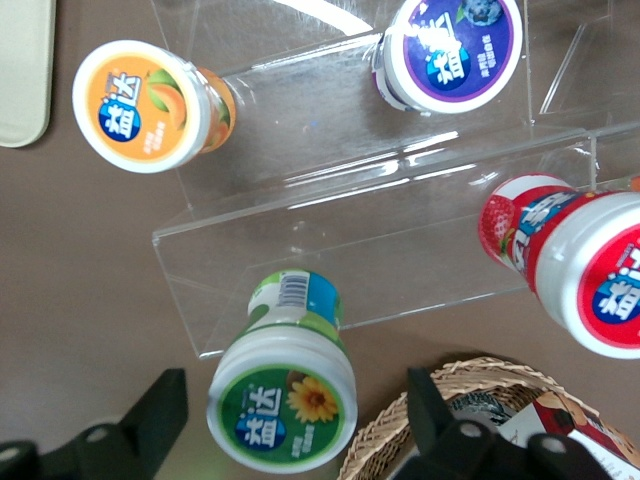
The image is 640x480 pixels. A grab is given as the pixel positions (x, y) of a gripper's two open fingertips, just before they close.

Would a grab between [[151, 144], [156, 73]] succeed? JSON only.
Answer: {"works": false, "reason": "too_narrow"}

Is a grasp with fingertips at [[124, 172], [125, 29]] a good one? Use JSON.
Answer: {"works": true}

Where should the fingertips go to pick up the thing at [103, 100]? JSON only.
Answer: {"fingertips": [[163, 27], [167, 187]]}

